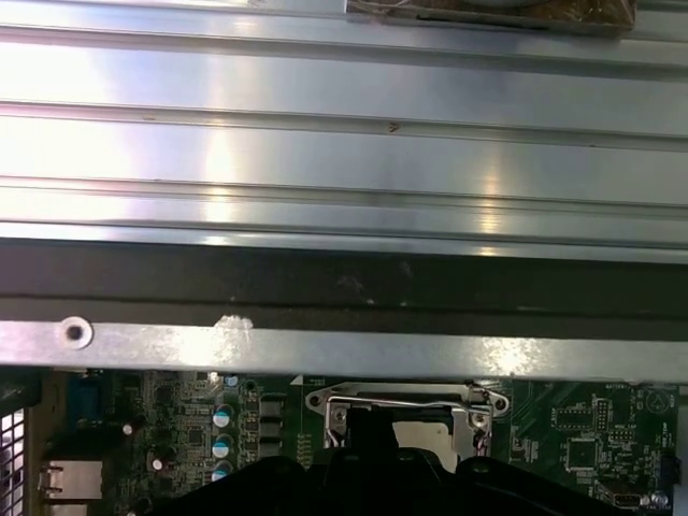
**Question:** Which of pixel <640, 172> or pixel <427, 361> is the shorter distance from the camera? Tell me briefly.
**Answer:** Pixel <427, 361> is the nearer one.

**Question:** Report the depth value at pixel <74, 79>. (in cm) Tell me briefly.
**Answer:** Roughly 22.8 cm.

**Question:** Is it the case that pixel <30, 421> is closer to the camera than pixel <670, 24>? Answer yes or no.
**Answer:** yes

**Question:** More than 12 cm between the camera and pixel <683, 423>? Answer yes or no.
**Answer:** yes

